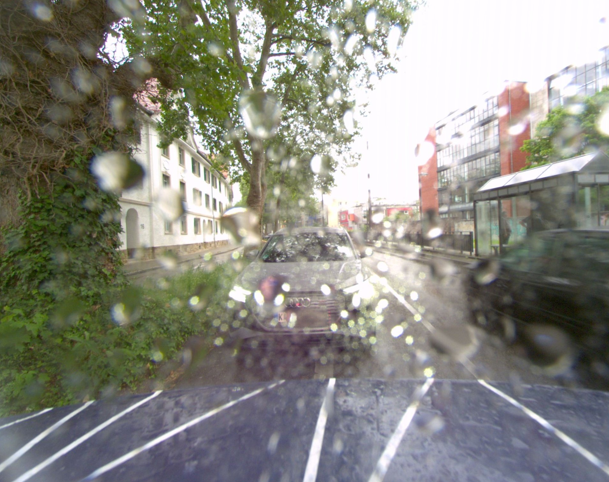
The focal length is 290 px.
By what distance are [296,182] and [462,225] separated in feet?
57.4

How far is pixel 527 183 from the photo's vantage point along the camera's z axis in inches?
342

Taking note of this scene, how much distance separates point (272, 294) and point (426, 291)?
5332 mm

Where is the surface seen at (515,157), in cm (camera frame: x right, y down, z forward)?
(2423, -955, 3063)

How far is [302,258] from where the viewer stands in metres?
5.70

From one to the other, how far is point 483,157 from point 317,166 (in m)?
27.6

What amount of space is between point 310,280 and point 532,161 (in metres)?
32.1

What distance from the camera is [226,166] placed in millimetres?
16923

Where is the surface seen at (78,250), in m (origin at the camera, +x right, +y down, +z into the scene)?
(-2.35, 0.10, 3.31)

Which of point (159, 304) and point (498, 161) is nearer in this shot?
point (159, 304)

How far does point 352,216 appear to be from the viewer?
76066mm

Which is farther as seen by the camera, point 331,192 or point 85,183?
point 331,192

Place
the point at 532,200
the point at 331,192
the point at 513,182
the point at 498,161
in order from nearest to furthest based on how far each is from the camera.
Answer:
the point at 532,200
the point at 513,182
the point at 331,192
the point at 498,161

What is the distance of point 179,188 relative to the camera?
2573 centimetres

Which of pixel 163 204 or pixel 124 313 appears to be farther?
pixel 163 204

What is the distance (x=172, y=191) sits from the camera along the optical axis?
79.5ft

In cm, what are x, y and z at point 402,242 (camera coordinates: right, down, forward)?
(702, 13, 2002)

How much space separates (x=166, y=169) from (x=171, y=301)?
19.6 m

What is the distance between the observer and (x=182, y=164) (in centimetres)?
2693

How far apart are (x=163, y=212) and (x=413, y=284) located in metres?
20.0

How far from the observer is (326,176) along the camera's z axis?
726 inches

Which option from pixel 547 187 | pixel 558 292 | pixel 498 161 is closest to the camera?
pixel 558 292

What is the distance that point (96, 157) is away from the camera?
3488 mm
